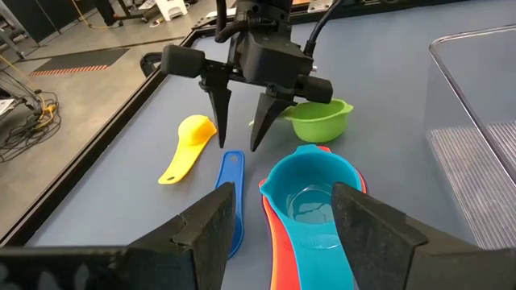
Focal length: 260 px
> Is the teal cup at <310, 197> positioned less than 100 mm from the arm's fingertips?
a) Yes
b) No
b
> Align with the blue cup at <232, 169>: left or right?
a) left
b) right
a
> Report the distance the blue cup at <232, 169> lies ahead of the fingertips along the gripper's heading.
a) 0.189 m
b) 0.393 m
a
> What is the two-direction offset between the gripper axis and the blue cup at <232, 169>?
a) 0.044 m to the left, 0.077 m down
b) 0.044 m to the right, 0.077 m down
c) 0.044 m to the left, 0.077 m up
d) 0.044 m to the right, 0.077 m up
a
